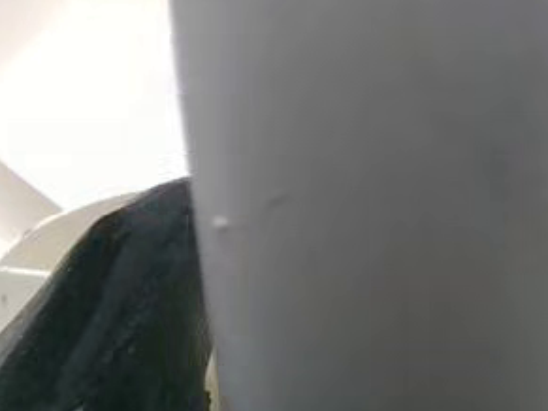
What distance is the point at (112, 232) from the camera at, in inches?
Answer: ~3.0 inches
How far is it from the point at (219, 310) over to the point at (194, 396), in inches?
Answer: ~0.6 inches
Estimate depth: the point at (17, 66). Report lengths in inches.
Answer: ~9.2 inches
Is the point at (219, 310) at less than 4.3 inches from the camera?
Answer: yes
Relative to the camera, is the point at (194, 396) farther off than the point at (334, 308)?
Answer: yes
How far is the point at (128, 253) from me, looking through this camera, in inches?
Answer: ~2.9 inches
